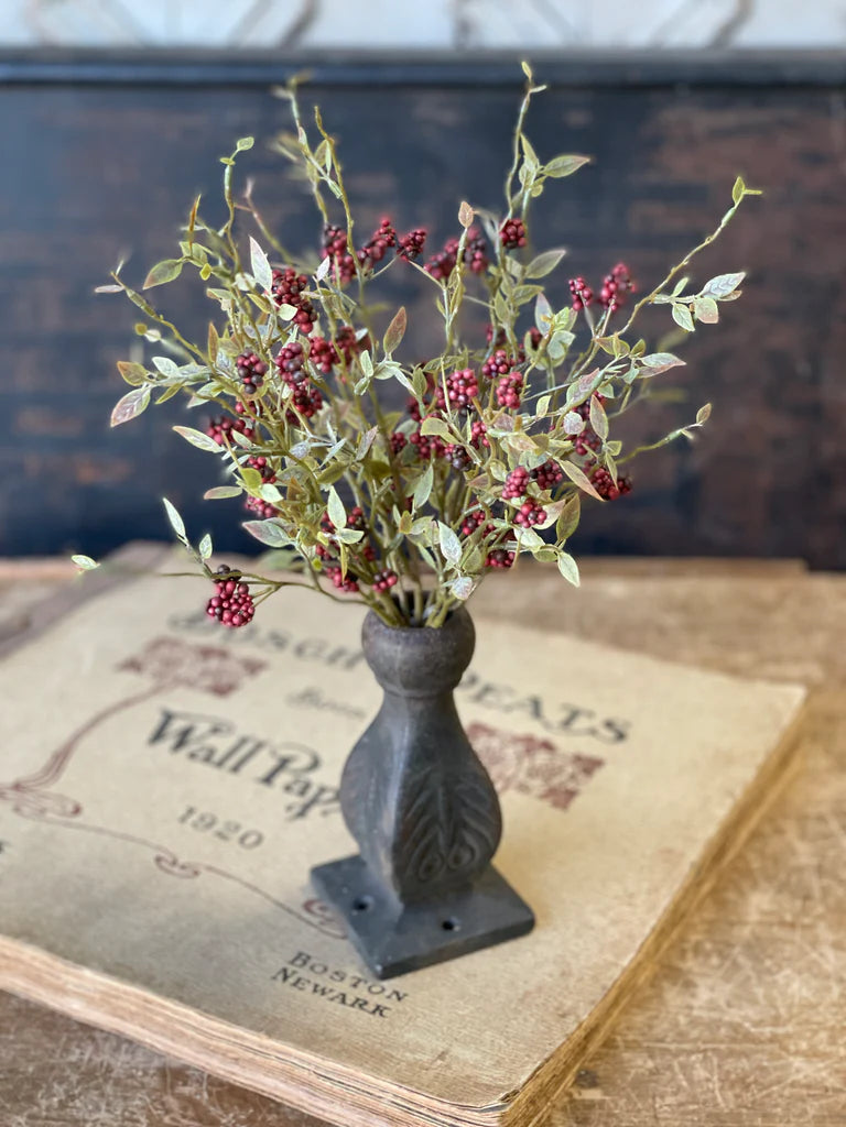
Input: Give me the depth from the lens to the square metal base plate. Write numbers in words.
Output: eighty-one centimetres
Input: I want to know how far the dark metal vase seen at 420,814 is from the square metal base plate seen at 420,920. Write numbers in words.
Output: five centimetres
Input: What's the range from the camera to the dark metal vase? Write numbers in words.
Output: seventy-nine centimetres
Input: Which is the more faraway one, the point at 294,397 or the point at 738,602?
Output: the point at 738,602
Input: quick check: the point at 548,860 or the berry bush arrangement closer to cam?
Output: the berry bush arrangement
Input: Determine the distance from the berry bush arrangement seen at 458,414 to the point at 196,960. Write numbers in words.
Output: twenty-six centimetres
